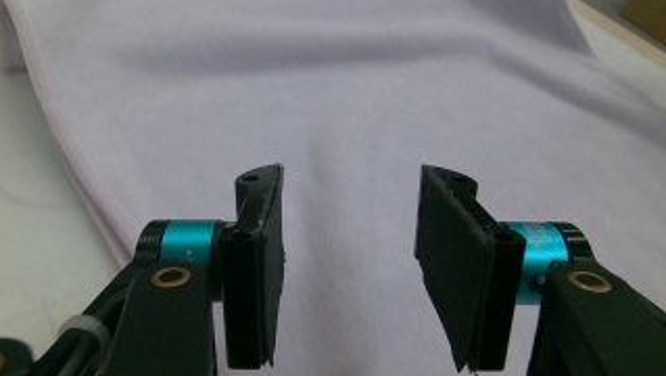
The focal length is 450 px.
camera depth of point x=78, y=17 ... 20 cm
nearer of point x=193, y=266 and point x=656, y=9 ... point x=193, y=266
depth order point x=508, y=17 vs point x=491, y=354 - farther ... point x=508, y=17
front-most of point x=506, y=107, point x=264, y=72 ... point x=264, y=72
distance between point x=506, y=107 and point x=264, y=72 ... 15 cm
